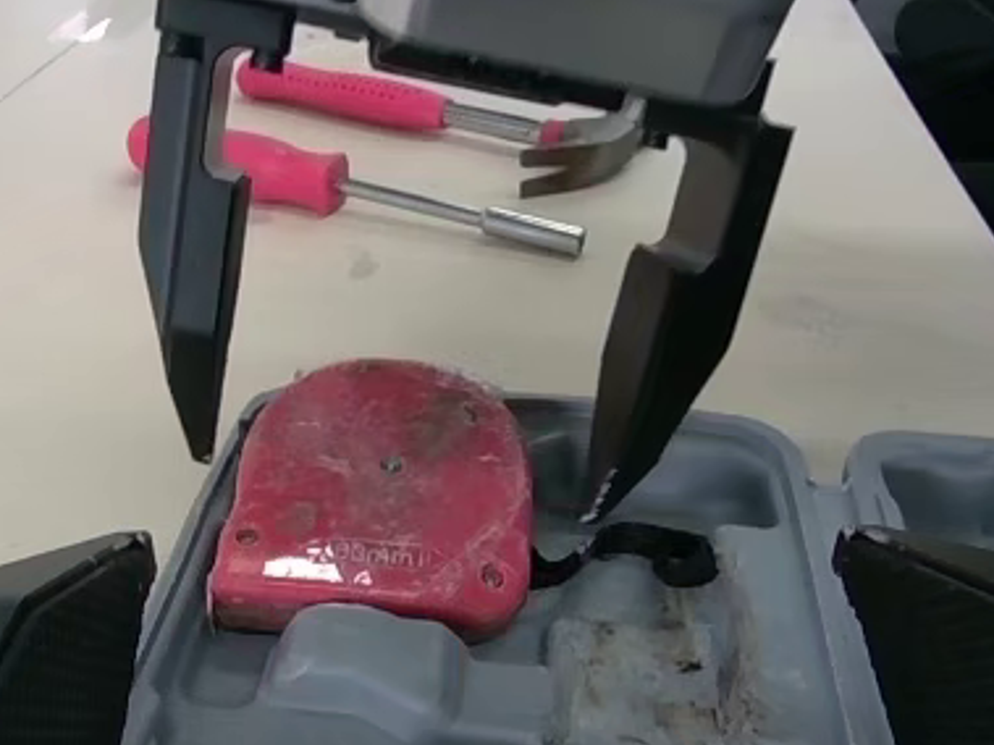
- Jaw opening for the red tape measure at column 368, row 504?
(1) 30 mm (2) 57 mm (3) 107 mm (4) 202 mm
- 2
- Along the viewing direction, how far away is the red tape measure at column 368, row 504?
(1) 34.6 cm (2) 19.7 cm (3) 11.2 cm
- 2
